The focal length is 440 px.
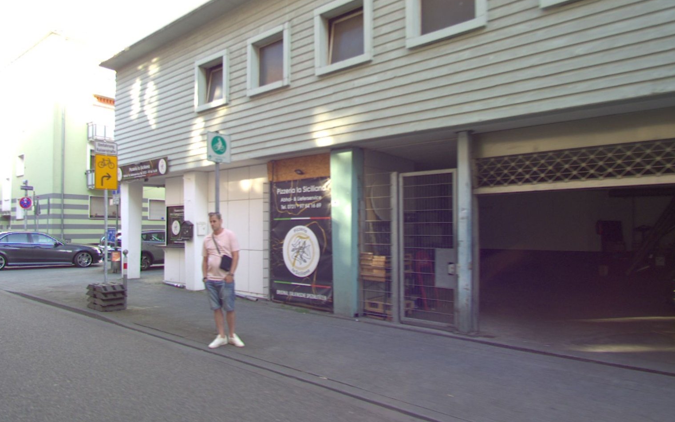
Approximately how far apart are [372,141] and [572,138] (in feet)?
9.78

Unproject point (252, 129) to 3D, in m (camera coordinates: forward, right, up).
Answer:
(9.21, -1.79, 1.66)

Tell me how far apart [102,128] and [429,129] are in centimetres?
2388

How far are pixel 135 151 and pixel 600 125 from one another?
1103 cm

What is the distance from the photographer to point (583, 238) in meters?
15.4

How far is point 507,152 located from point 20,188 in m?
30.3

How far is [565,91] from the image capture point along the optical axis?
18.8 feet

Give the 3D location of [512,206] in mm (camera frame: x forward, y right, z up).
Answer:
(16552, 6287, 153)

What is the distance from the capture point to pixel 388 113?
7205 mm

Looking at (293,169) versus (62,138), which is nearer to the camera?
(293,169)

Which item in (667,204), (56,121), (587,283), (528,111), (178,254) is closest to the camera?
(528,111)

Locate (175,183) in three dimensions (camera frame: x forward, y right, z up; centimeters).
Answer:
(1192, -447, 73)

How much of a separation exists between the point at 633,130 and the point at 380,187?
12.8ft

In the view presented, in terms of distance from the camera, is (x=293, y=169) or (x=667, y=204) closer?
(x=293, y=169)

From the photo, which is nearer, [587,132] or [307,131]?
[587,132]

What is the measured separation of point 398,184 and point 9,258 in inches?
606

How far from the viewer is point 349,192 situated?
7948 millimetres

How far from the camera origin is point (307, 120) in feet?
27.2

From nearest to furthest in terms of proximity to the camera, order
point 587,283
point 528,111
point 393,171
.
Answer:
point 528,111, point 393,171, point 587,283

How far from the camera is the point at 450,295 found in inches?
415

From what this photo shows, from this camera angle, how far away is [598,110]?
6069 mm

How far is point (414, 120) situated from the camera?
274 inches

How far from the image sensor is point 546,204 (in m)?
16.0
